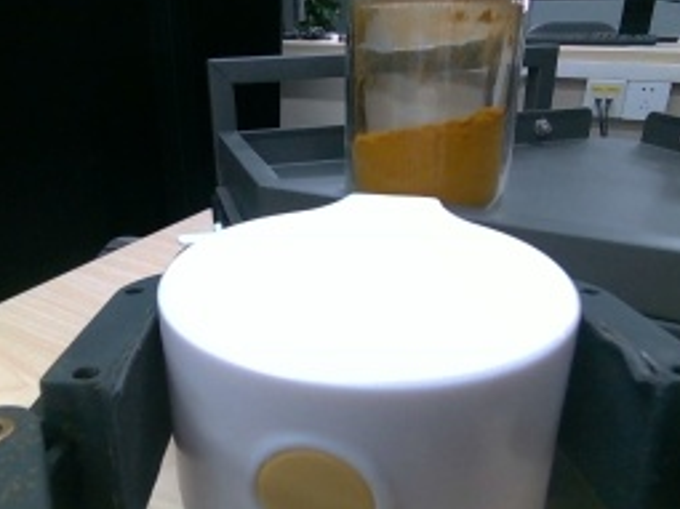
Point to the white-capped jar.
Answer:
(433,107)

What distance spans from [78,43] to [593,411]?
63.89 inches

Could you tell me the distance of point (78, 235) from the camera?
1.581 m

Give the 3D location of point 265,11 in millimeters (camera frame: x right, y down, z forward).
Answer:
(-187, -602, 1453)

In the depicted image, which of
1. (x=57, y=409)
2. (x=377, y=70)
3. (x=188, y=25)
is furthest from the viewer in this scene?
(x=188, y=25)

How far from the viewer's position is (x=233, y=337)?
69mm

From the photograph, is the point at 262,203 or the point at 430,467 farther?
the point at 262,203

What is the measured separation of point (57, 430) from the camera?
0.067 metres

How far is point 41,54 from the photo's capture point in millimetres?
1360

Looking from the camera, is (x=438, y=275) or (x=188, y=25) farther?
(x=188, y=25)

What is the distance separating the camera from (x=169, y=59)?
1.540 meters

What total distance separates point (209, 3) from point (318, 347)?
159.6cm

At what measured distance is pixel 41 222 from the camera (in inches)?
57.59

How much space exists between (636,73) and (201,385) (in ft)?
5.038

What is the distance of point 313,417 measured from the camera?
0.064 m

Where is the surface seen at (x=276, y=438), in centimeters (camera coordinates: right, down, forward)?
(-0.7, 2.1, 6.7)

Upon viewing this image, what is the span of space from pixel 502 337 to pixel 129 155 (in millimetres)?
1735

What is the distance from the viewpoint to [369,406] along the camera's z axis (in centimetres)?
6.3
